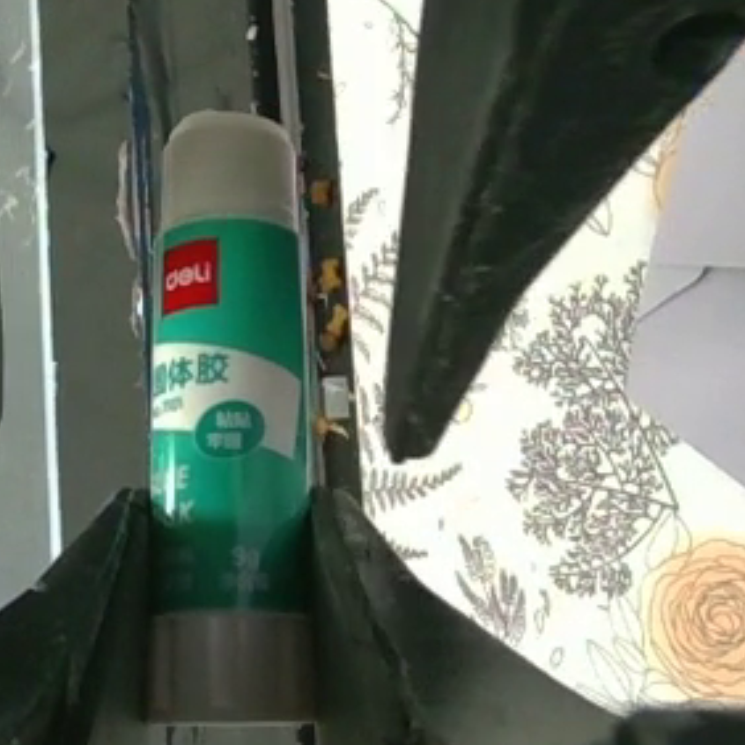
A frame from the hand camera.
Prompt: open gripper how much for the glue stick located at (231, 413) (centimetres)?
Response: Around 2 centimetres, I'd say.

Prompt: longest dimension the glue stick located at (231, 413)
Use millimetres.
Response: Probably 76 millimetres.

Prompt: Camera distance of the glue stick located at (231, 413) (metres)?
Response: Somewhere near 0.13 metres.

